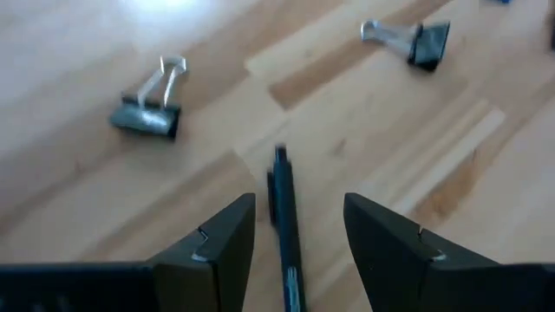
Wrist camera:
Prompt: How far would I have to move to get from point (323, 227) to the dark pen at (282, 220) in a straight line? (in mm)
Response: 25 millimetres

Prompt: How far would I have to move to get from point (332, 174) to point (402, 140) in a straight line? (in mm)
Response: 54 millimetres

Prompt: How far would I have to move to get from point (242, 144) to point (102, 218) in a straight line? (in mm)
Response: 87 millimetres

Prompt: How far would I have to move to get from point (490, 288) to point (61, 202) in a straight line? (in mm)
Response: 187 millimetres

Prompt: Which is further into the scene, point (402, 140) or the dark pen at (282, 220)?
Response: point (402, 140)

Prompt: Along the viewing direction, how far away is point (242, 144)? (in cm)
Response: 17.3 centimetres

